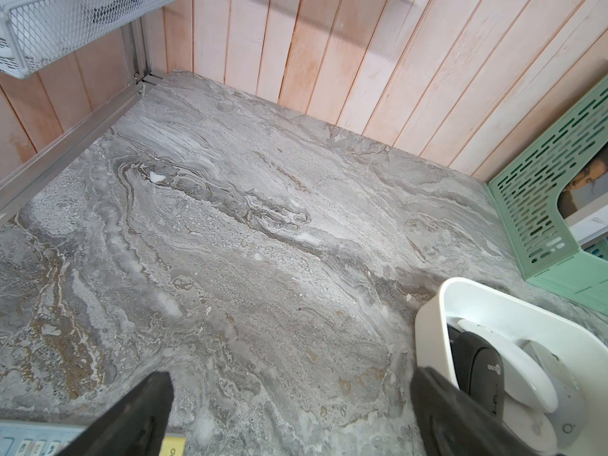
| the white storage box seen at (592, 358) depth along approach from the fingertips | 6.0 in. |
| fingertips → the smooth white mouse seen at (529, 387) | 12.2 in. |
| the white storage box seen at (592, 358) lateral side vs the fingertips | Right. |
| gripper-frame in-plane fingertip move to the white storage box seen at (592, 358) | 14.7 in right, 7.2 in down. |
